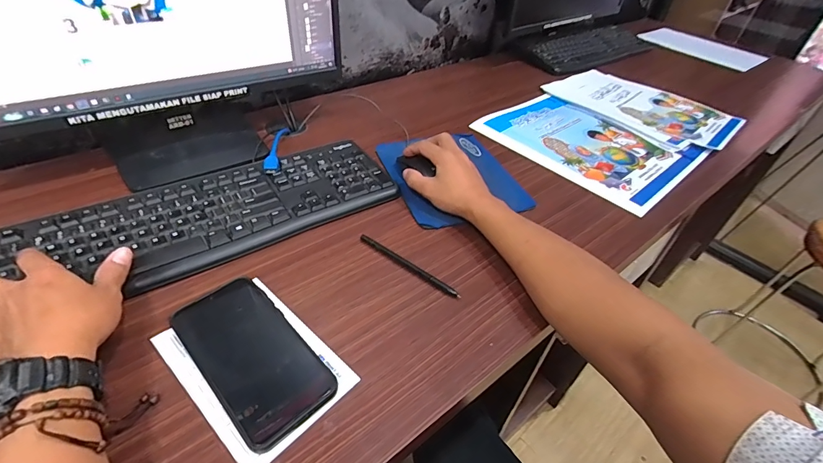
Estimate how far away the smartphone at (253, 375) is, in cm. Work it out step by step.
Opposite edges: (212, 292), (300, 424)
Physical span parallel to the image plane ≈ 14.1 cm
Apparent span = √((300 − 212)² + (424 − 292)²) = 159 px
Focal length ≈ 400 px
Distance = focal length × physical span / apparent span = 400 × 14.1 / 159 = 35.5 cm
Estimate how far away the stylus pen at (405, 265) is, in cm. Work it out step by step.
Opposite edges: (360, 236), (459, 297)
Physical span parallel to the image plane ≈ 13.2 cm
Apparent span = √((459 − 360)² + (297 − 236)²) = 116 px
Distance = focal length × physical span / apparent span = 400 × 13.2 / 116 = 45.5 cm
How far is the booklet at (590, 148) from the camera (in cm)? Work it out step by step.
Opposite edges: (480, 119), (676, 185)
Physical span parallel to the image plane ≈ 36.6 cm
Apparent span = √((676 − 480)² + (185 − 119)²) = 207 px
Distance = focal length × physical span / apparent span = 400 × 36.6 / 207 = 70.7 cm
